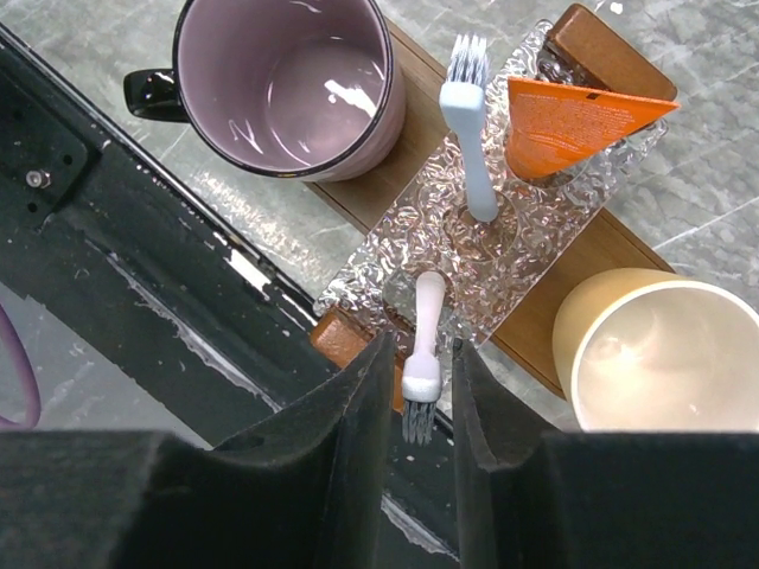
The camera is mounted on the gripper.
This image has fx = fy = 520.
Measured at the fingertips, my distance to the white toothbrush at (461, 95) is 71 millimeters.
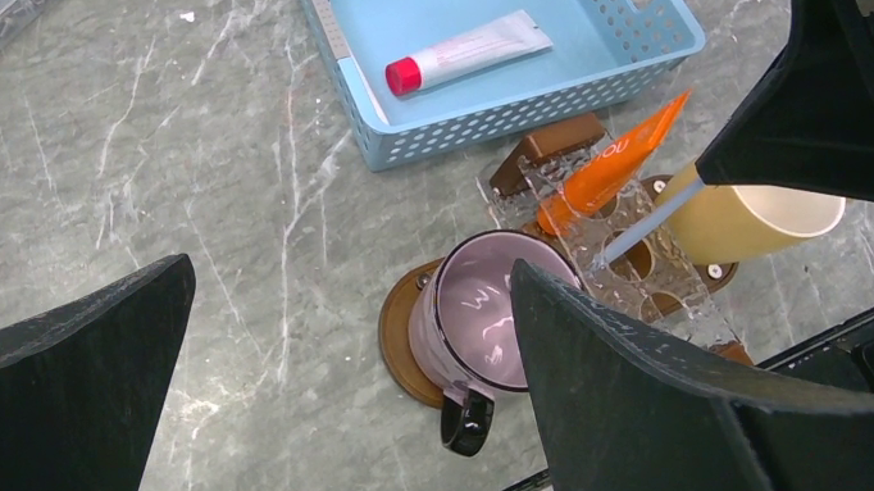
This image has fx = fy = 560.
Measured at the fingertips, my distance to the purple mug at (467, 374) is 160 millimeters.
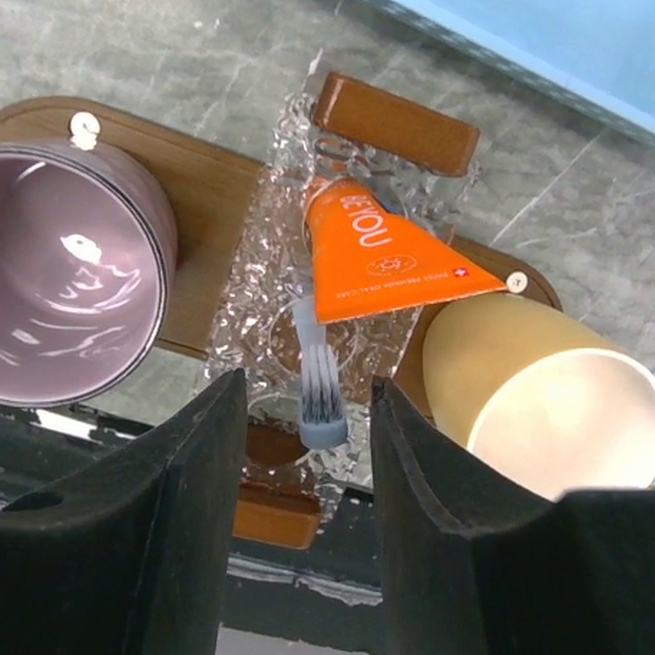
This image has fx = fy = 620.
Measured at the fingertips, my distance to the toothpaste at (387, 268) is 40 millimeters.
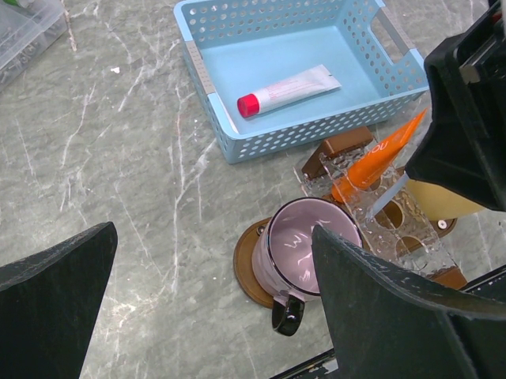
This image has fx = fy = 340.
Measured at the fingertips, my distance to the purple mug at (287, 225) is 210 millimeters.
